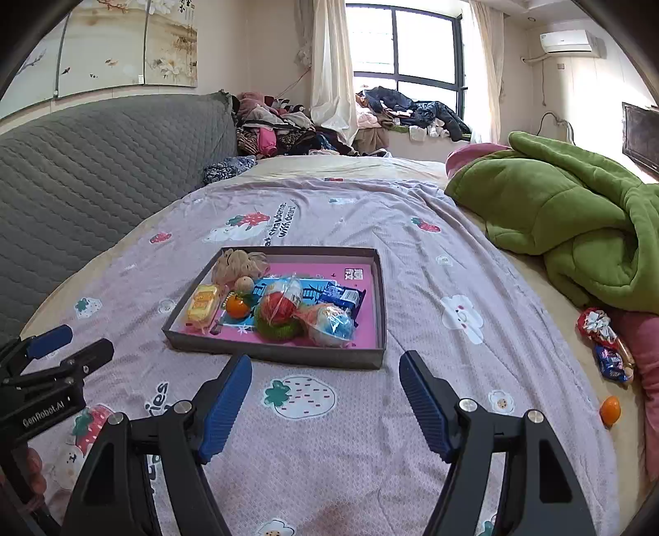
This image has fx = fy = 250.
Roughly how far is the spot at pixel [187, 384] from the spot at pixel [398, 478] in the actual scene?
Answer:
Best guess: 25.5 cm.
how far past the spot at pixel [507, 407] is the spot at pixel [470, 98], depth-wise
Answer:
It's 189.2 cm deeper.
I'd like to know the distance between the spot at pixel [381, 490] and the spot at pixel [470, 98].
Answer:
I'd say 363.6 cm.
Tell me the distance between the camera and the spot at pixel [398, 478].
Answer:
17.1 cm from the camera.
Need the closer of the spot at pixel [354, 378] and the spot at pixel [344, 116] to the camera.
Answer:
the spot at pixel [354, 378]
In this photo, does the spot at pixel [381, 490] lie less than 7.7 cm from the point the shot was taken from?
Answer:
no
